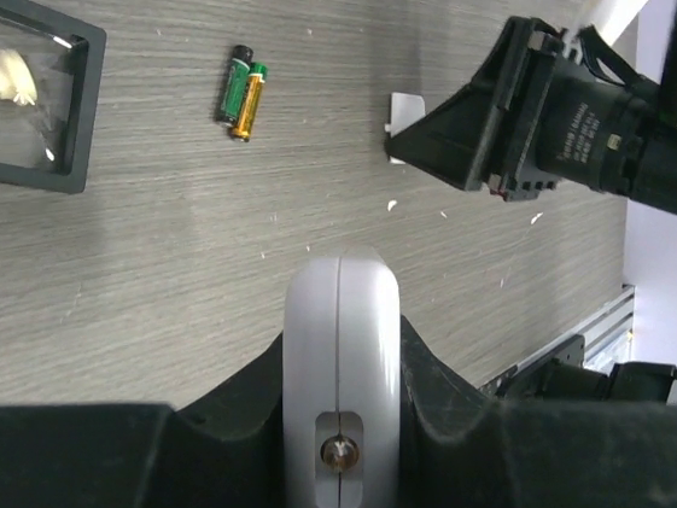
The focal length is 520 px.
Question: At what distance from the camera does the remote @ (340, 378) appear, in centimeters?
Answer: 7.0

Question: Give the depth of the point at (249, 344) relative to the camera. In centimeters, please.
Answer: 30.9

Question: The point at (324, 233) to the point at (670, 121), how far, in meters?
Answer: 0.201

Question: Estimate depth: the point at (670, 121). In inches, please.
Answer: 9.3

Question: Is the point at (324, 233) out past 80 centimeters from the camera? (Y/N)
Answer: N

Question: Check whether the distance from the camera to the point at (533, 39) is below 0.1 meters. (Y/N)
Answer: N

